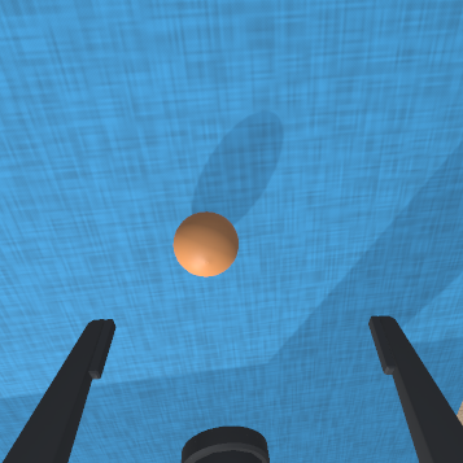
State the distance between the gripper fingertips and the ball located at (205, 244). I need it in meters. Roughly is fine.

Approximately 0.10 m

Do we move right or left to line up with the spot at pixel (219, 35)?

Left

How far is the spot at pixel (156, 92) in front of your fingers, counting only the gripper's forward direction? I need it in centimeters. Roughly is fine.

Approximately 13 cm

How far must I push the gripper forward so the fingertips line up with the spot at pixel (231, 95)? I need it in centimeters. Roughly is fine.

Approximately 14 cm

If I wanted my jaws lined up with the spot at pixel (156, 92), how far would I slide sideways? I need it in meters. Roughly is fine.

Left 0.05 m

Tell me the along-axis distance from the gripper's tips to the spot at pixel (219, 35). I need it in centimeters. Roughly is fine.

Approximately 14 cm

